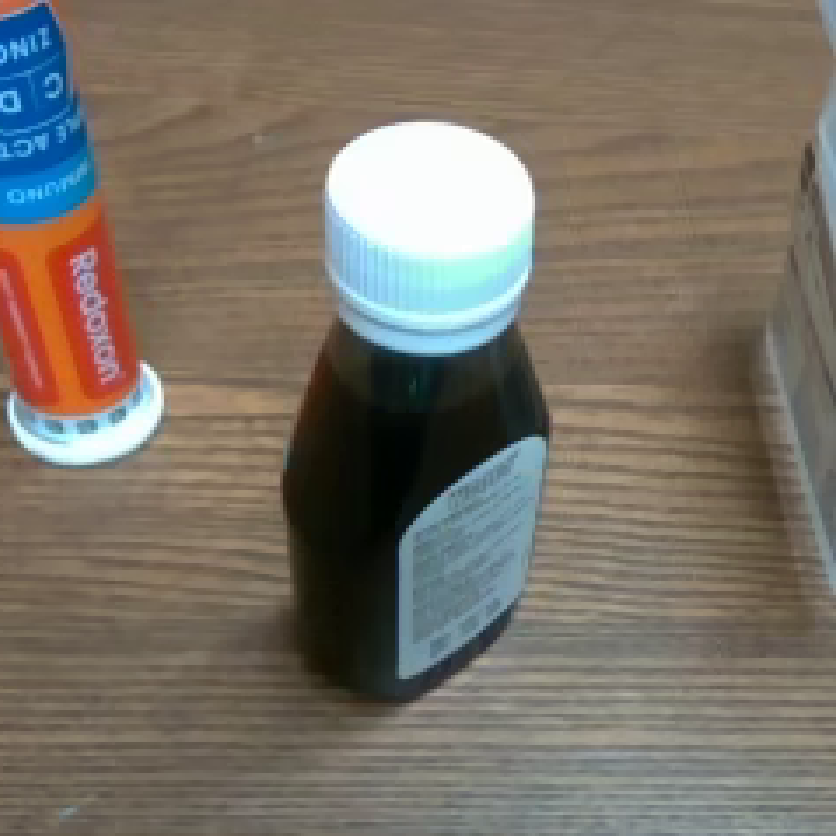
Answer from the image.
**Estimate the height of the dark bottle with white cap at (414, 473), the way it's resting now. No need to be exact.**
11 centimeters

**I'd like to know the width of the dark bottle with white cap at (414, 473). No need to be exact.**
4 centimeters

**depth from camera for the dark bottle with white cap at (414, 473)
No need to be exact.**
18 centimeters

